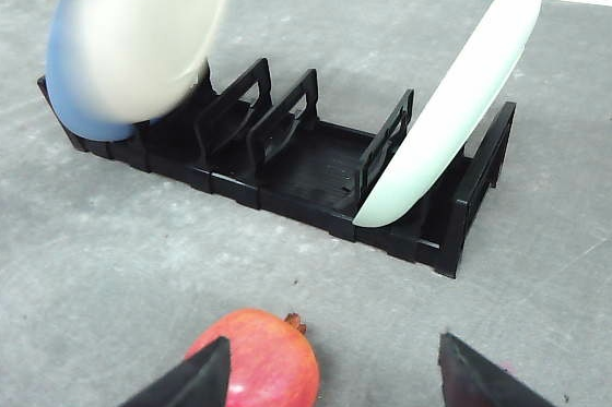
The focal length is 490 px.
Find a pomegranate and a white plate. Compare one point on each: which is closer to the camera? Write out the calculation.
Pomegranate: pixel (265, 382), depth: about 25.2 cm
White plate: pixel (144, 38), depth: about 38.2 cm
Depths: 25.2 < 38.2
Answer: pomegranate
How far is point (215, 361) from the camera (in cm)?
10.9
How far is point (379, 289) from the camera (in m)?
0.36
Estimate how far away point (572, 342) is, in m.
0.32
